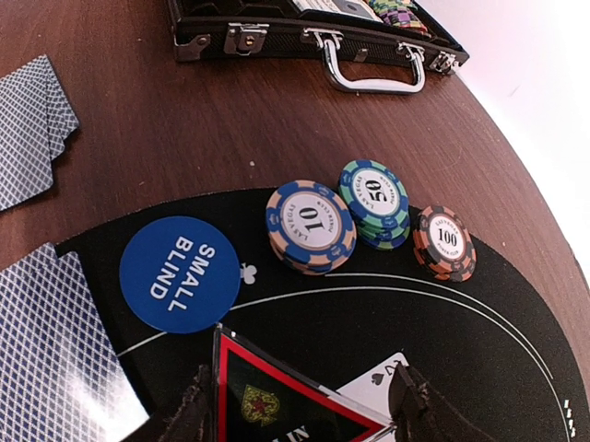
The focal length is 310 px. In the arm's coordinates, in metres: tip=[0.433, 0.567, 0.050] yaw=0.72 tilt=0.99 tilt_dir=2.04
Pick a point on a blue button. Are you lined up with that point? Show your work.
Blue button: at (179, 269)
Spot straight below the gripper: (304, 385)
Offset right in the image ≈ -0.044 m
Offset up in the image ≈ 0.042 m
Image right, in the arm's axes = (cos(yaw), sin(yaw)) = (cos(0.72), sin(0.72)) = (0.752, 0.659)
Image up, in the arm's axes = (-sin(yaw), cos(yaw)) = (-0.659, 0.752)
Move = offset right × image right + offset up × image up = -0.044 × (0.752, 0.659) + 0.042 × (-0.659, 0.752) = (-0.061, 0.003) m
Target = tip + move = (0.433, 0.567) + (-0.061, 0.003) = (0.372, 0.570) m
Distance to move = √((-0.061)² + 0.003²) = 0.061 m
Lined up (within 0.02 m)? 0.061 ≥ 0.02, so no
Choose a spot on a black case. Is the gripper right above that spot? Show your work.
Black case: at (209, 28)
Spot straight below the gripper: (304, 385)
Offset right in the image ≈ -0.059 m
Offset up in the image ≈ 0.180 m
Image right, in the arm's axes = (cos(yaw), sin(yaw)) = (cos(0.72), sin(0.72)) = (0.752, 0.659)
Image up, in the arm's axes = (-sin(yaw), cos(yaw)) = (-0.659, 0.752)
Move = offset right × image right + offset up × image up = -0.059 × (0.752, 0.659) + 0.180 × (-0.659, 0.752) = (-0.163, 0.096) m
Target = tip + move = (0.433, 0.567) + (-0.163, 0.096) = (0.270, 0.663) m
Distance to move = √((-0.163)² + 0.096²) = 0.189 m
Lined up (within 0.02 m)? 0.189 ≥ 0.02, so no
